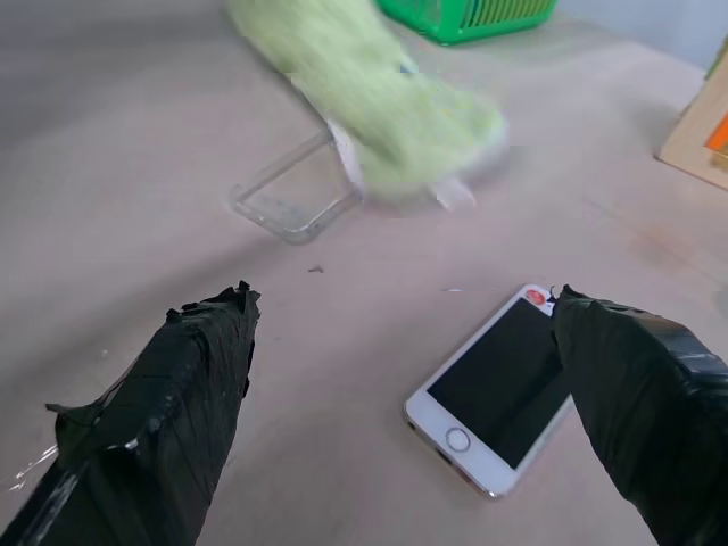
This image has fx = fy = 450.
**Question:** How far is the spot at pixel [96, 338] from the spot at pixel [651, 468] in millimeters?
**Answer:** 202 millimetres

**Question:** How far is the spot at pixel [670, 250] from the spot at pixel [323, 201] in millimeters?
**Answer:** 231 millimetres

**Question:** How far is the spot at pixel [354, 484] from the spot at pixel [311, 313] in millimeters?
**Answer:** 82 millimetres

